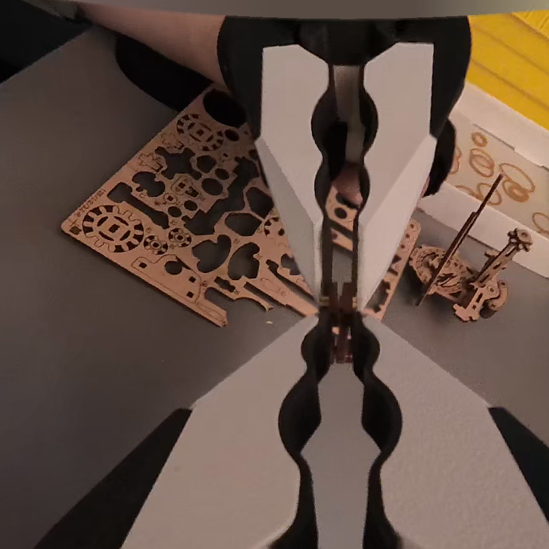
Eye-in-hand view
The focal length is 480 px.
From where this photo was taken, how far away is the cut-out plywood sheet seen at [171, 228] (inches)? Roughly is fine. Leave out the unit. 12
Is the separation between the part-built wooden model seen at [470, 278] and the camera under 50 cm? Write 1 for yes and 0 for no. 1
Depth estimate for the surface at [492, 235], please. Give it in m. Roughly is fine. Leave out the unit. 0.40
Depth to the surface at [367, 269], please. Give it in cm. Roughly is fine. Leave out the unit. 16
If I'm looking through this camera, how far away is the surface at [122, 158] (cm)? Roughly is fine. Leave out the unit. 34
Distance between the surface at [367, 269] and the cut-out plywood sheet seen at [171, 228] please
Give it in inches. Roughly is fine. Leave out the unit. 7
